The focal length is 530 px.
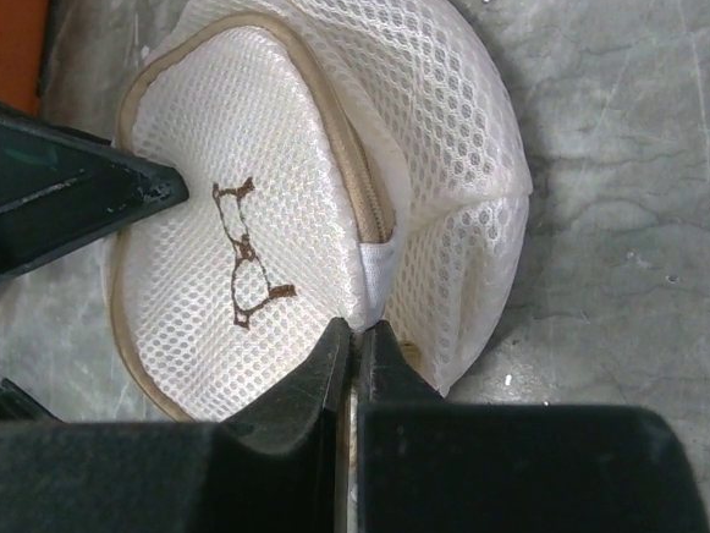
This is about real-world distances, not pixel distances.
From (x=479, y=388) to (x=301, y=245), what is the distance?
0.07 m

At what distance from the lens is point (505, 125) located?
14.5 cm

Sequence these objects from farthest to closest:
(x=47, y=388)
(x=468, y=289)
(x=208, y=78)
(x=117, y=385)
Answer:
(x=47, y=388) > (x=117, y=385) > (x=208, y=78) > (x=468, y=289)

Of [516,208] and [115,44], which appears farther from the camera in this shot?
[115,44]

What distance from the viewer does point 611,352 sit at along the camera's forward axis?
14.0cm

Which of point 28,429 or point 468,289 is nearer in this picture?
point 28,429

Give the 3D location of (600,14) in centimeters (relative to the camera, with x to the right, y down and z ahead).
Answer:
(6.4, -6.6, 13.4)

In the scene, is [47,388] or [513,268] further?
[47,388]

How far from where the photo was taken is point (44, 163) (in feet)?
0.68

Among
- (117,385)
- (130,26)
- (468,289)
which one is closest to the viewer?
(468,289)

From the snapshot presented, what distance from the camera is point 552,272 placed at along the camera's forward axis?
0.15 metres

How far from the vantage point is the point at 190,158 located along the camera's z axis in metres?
0.21

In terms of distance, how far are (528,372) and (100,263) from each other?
0.934ft

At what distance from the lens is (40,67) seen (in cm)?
37.6

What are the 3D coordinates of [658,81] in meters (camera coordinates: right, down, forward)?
(0.075, -0.046, 0.127)

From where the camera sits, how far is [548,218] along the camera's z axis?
148 millimetres

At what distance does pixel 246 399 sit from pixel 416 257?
8.2 cm

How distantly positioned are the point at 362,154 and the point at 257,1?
0.08 meters

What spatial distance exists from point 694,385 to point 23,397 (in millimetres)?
502

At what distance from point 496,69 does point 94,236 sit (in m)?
0.17

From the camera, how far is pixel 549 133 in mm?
146

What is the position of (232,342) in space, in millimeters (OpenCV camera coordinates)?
(-45, 28, 199)

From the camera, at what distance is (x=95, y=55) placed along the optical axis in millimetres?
322
